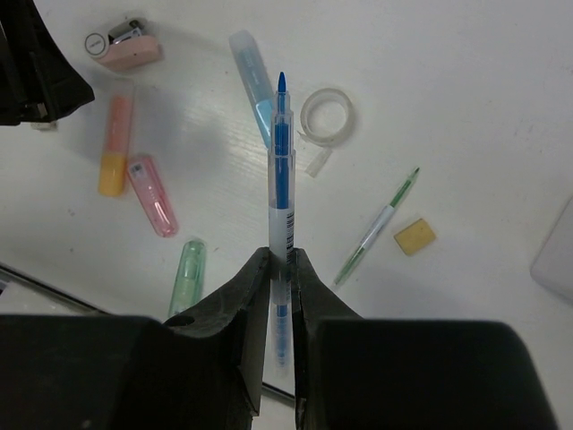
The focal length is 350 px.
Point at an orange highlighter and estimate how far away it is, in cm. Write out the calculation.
Pixel: (116, 147)
Opposite edges: (110, 195), (123, 80)
Span in pixels = sqrt((123 - 110)**2 + (195 - 80)**2) = 116 px
Physical span ~ 11.9 cm
Distance = focal length * physical span / span in pixels = 350 * 11.9 / 116 = 35.9 cm
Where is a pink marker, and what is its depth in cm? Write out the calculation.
Pixel: (141, 170)
Opposite edges: (136, 156), (167, 236)
Span in pixels = sqrt((167 - 136)**2 + (236 - 156)**2) = 86 px
Physical span ~ 8.6 cm
Distance = focal length * physical span / span in pixels = 350 * 8.6 / 86 = 35.0 cm
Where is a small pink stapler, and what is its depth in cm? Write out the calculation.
Pixel: (122, 47)
Opposite edges: (92, 56), (153, 35)
Span in pixels = sqrt((153 - 92)**2 + (56 - 35)**2) = 65 px
Physical span ~ 6.3 cm
Distance = focal length * physical span / span in pixels = 350 * 6.3 / 65 = 33.9 cm
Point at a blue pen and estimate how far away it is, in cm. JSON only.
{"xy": [281, 152], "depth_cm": 12.1}
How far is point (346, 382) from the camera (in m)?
0.03
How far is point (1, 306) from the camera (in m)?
0.38
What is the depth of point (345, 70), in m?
0.34
